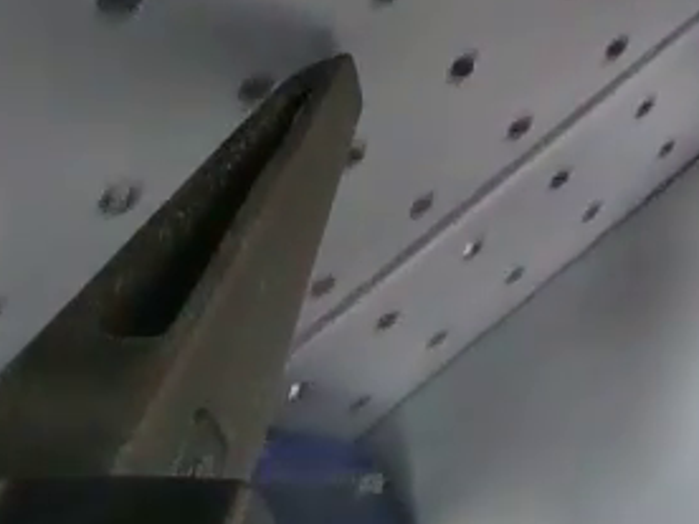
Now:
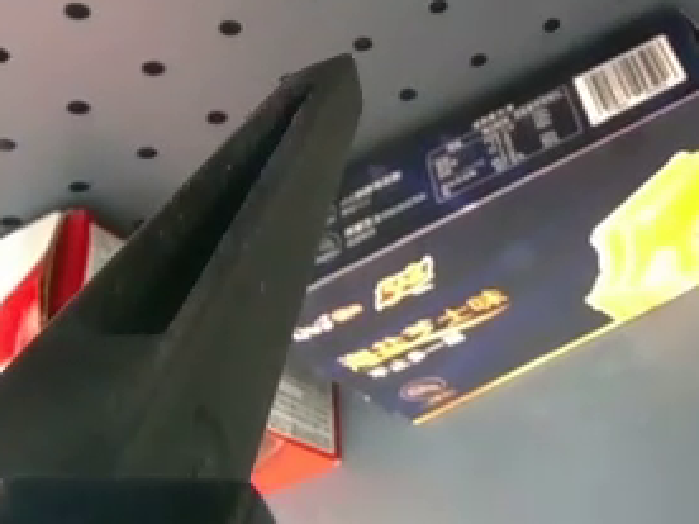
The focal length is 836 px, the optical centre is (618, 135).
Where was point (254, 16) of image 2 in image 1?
out of view
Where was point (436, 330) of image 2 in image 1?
out of view
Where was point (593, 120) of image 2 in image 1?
out of view
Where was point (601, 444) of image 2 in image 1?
out of view
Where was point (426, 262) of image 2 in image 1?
out of view
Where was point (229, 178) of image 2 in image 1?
on the gripper
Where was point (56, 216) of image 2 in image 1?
out of view
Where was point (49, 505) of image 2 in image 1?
on the gripper
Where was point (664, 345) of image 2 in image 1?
out of view
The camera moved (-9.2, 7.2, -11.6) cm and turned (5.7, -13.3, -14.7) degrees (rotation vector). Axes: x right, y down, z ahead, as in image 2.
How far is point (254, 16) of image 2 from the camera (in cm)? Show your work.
Same point in image 1: out of view, so can't triangulate
Depth by eye ≈ 21.7 cm
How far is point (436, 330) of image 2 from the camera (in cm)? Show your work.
Same point in image 1: out of view, so can't triangulate
Depth by eye ≈ 27.6 cm
